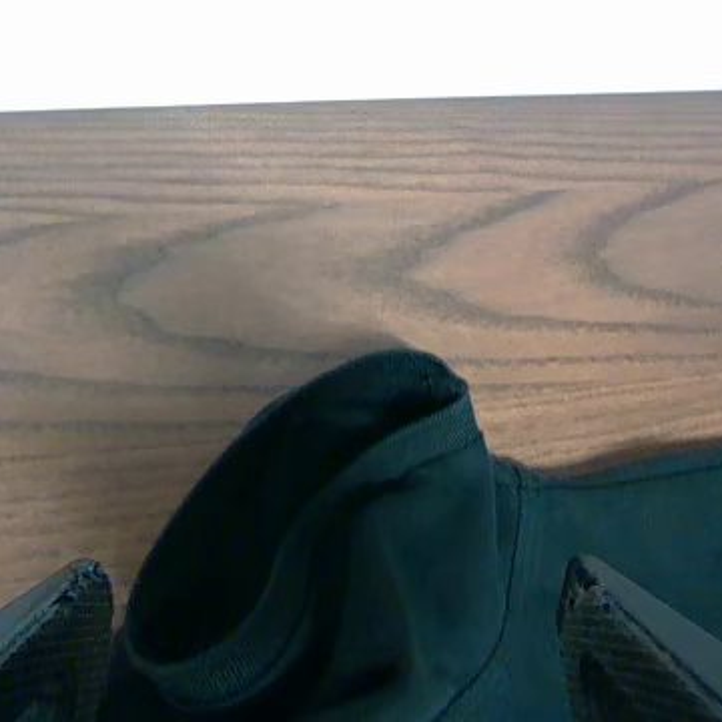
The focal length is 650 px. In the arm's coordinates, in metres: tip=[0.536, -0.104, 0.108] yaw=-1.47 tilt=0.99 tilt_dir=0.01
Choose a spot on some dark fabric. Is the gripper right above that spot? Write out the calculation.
Dark fabric: at (347, 592)
Spot straight below the gripper: (270, 656)
Offset right in the picture ≈ 0.022 m
Offset up in the picture ≈ 0.018 m
Picture right, in the arm's axes = (cos(yaw), sin(yaw)) = (cos(-1.47), sin(-1.47)) = (0.101, -0.995)
Picture up, in the arm's axes = (-sin(yaw), cos(yaw)) = (0.995, 0.101)
Move = offset right · picture right + offset up · picture up = 0.022 · (0.101, -0.995) + 0.018 · (0.995, 0.101) = (0.020, -0.020) m
Target = tip + move = (0.536, -0.104) + (0.020, -0.020) = (0.556, -0.124) m
Length of the move = √(0.020² + (-0.020)²) = 0.028 m
Lined up (within 0.02 m)? 0.028 ≥ 0.02, so no
